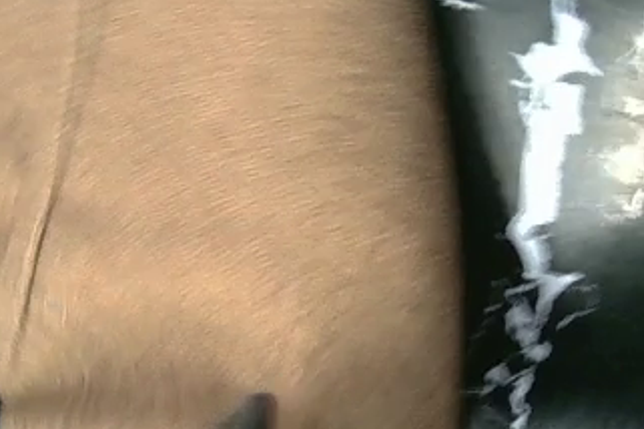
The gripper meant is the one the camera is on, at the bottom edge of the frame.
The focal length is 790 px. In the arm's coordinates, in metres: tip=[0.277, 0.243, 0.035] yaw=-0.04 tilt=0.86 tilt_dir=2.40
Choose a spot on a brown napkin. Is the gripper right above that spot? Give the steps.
Brown napkin: pixel (143, 67)
Where the gripper would land: (400, 402)
Error right in the image ≈ -0.072 m
Error up in the image ≈ 0.062 m
Image right, in the arm's axes = (cos(yaw), sin(yaw)) = (cos(-0.04), sin(-0.04)) = (0.999, -0.040)
Image up, in the arm's axes = (-sin(yaw), cos(yaw)) = (0.040, 0.999)
Move = error right × image right + error up × image up = -0.072 × (0.999, -0.040) + 0.062 × (0.040, 0.999) = (-0.069, 0.065) m
Goal = tip + move = (0.277, 0.243) + (-0.069, 0.065) = (0.208, 0.308) m
Distance to move = √((-0.069)² + 0.065²) = 0.095 m
Lined up (within 0.02 m)? 0.095 ≥ 0.02, so no
